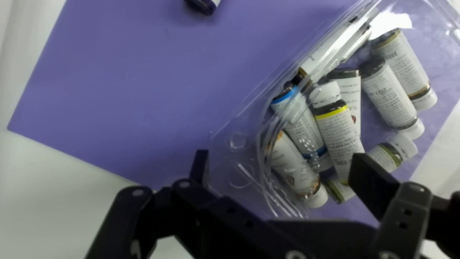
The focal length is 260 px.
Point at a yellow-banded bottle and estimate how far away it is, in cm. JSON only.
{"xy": [338, 133], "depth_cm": 18.8}
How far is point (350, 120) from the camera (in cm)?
19.0
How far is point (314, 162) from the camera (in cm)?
21.0
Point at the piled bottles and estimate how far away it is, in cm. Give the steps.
Position in the image: (387, 95)
Edges: (270, 163), (424, 72)
Apparent size = √((424 − 270)² + (163 − 72)²) = 179 px
Physical size ≈ 14.4 cm
Depth = focal length × physical size / apparent size = 260 × 14.4 / 179 = 20.9 cm
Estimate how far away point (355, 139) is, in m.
0.189
